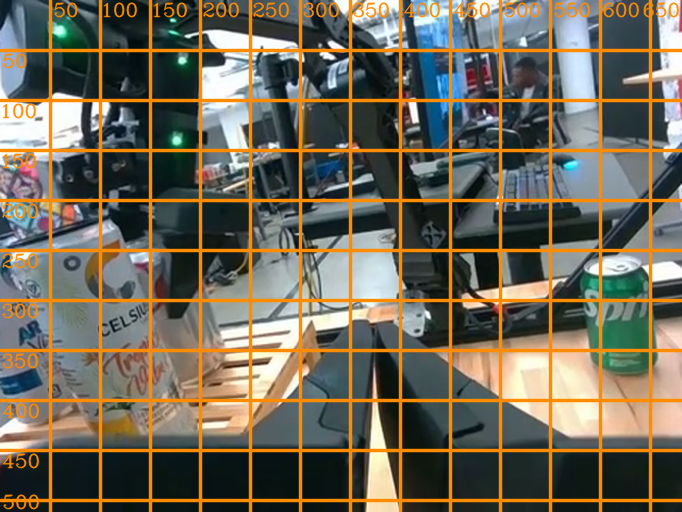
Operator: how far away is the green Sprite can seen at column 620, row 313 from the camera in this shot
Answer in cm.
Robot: 49 cm
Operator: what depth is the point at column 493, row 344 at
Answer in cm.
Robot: 64 cm
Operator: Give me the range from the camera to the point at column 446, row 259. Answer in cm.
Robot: 64 cm
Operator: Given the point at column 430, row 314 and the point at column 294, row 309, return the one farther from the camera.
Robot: The point at column 294, row 309
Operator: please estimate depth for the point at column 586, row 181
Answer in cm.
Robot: 109 cm
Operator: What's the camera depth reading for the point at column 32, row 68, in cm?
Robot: 27 cm
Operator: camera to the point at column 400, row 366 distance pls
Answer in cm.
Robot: 8 cm
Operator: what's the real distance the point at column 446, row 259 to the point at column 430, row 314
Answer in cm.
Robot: 10 cm
